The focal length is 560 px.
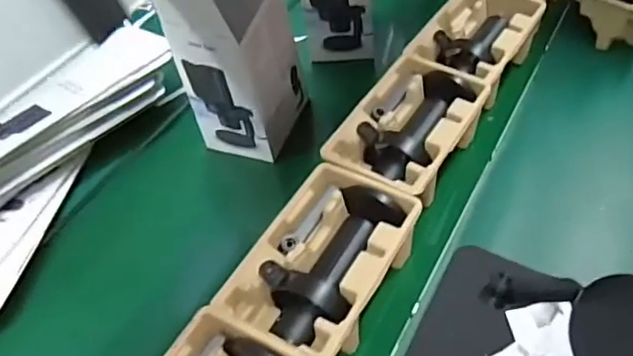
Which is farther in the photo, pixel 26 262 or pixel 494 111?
pixel 494 111

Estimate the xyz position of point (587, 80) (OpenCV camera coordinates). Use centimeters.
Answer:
(47.6, -17.0, 92.1)

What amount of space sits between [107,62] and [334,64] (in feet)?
1.227

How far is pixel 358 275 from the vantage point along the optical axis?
1.999 feet

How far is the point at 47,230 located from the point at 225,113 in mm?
290

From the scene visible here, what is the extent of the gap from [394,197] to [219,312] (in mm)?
234

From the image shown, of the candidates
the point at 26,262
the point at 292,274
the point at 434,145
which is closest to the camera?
the point at 292,274

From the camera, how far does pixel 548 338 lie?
59.7 cm

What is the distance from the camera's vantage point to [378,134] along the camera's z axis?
0.763 m

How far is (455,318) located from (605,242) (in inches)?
9.59

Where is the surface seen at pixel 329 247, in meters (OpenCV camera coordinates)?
(0.018, 0.083, 0.674)

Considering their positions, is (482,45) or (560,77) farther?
(560,77)

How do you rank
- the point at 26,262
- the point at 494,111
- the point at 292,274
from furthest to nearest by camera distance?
the point at 494,111, the point at 26,262, the point at 292,274

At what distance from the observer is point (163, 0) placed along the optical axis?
2.286 ft

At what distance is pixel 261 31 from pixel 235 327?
14.63 inches

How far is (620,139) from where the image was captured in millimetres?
876

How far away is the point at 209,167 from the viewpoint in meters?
0.953

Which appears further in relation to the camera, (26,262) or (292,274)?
(26,262)

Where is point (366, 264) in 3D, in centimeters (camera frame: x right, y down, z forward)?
(5.6, 9.5, 61.4)

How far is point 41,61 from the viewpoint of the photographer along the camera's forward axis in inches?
5.86

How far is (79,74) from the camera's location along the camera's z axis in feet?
3.091

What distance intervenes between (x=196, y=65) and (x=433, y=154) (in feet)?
1.102

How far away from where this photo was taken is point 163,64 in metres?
0.916
